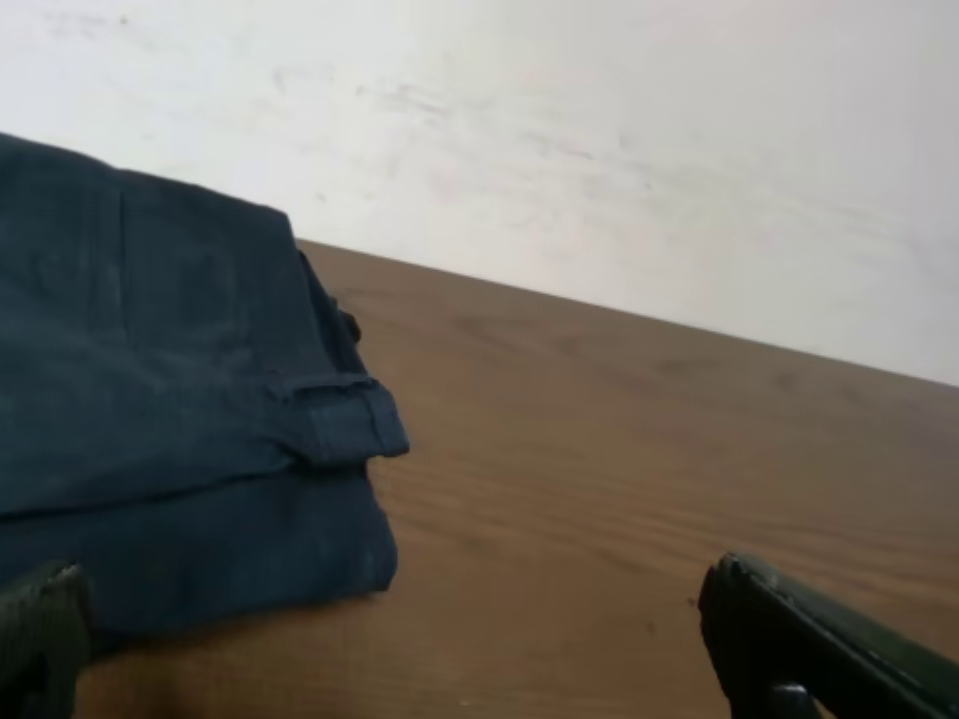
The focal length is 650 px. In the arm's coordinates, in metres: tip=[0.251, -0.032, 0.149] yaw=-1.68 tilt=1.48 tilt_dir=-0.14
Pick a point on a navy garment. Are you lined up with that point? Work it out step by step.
Navy garment: pixel (64, 386)
Going straight down, the gripper lands: below the picture
Offset right in the picture ≈ -0.098 m
Offset up in the picture ≈ 0.126 m
Picture right, in the arm's axes = (cos(yaw), sin(yaw)) = (cos(-1.68), sin(-1.68)) = (-0.109, -0.994)
Picture up, in the arm's axes = (-sin(yaw), cos(yaw)) = (0.994, -0.109)
Move = offset right × picture right + offset up × picture up = -0.098 × (-0.109, -0.994) + 0.126 × (0.994, -0.109) = (0.136, 0.084) m
Goal = tip + move = (0.251, -0.032) + (0.136, 0.084) = (0.387, 0.052) m
Distance to move = √(0.136² + 0.084²) = 0.160 m
Lined up (within 0.02 m)? 0.160 ≥ 0.02, so no
